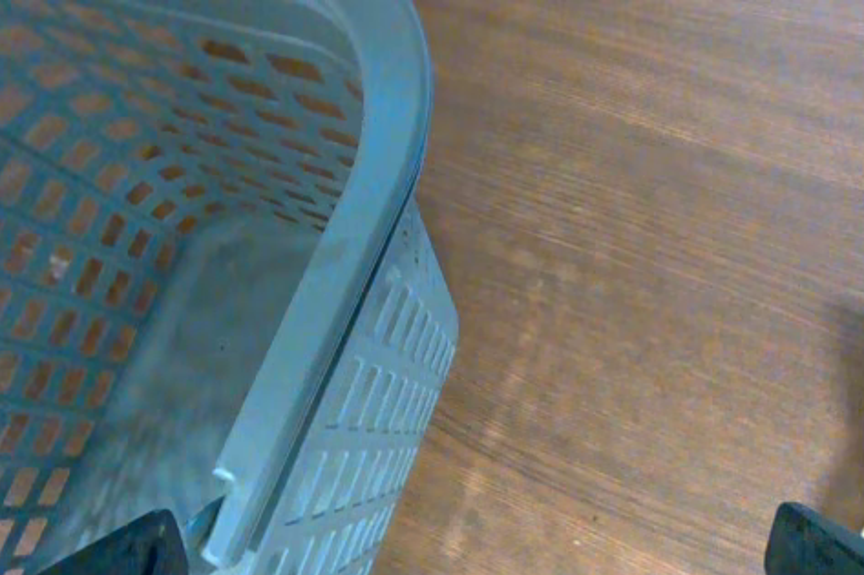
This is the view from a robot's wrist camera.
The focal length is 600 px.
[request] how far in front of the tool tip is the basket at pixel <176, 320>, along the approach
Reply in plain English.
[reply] About 32.8 cm.
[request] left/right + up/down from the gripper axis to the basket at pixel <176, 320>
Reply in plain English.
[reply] It's 22.7 cm to the left and 11.6 cm down in the gripper's frame.
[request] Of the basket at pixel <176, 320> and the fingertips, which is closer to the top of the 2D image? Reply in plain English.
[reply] The basket at pixel <176, 320> is nearer the top of the 2D image than the fingertips.
